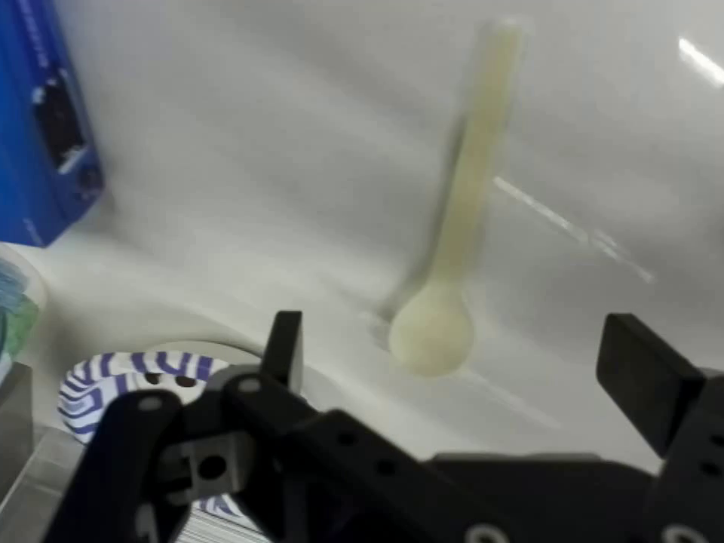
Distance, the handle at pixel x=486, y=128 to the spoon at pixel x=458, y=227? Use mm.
40 millimetres.
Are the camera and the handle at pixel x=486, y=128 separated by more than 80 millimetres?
Yes.
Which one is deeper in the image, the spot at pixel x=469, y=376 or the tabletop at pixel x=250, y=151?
The spot at pixel x=469, y=376.
